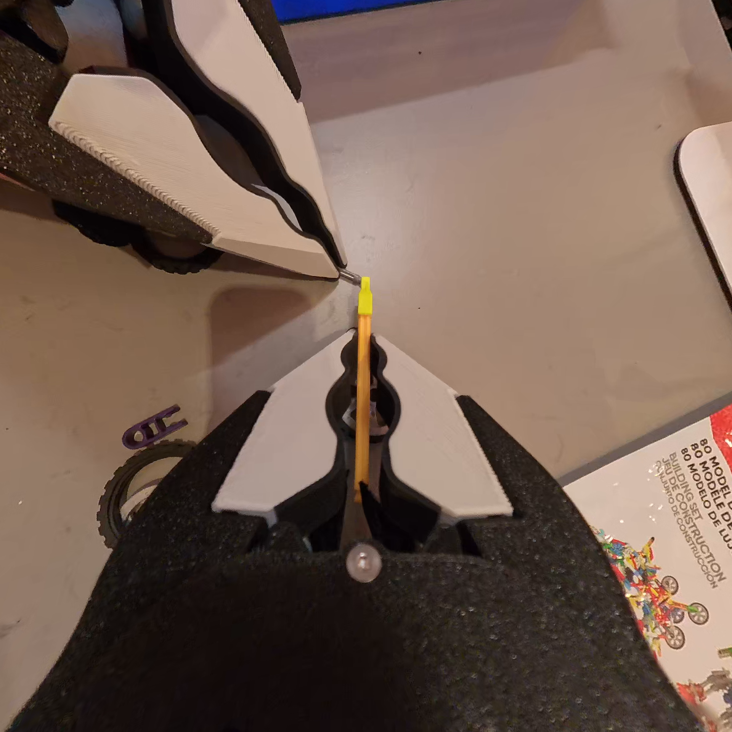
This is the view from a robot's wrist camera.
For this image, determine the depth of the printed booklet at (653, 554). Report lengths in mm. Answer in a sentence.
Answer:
The printed booklet at (653, 554) has a depth from the camera of 163 mm.
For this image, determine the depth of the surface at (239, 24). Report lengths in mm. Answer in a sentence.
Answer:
The surface at (239, 24) has a depth from the camera of 91 mm.
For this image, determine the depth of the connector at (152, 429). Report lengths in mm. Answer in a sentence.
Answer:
The connector at (152, 429) has a depth from the camera of 140 mm.
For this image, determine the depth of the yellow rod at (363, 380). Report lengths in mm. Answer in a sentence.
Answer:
The yellow rod at (363, 380) has a depth from the camera of 130 mm.
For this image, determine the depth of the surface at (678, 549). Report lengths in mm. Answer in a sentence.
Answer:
The surface at (678, 549) has a depth from the camera of 165 mm.
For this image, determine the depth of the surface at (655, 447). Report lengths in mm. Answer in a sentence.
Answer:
The surface at (655, 447) has a depth from the camera of 169 mm.
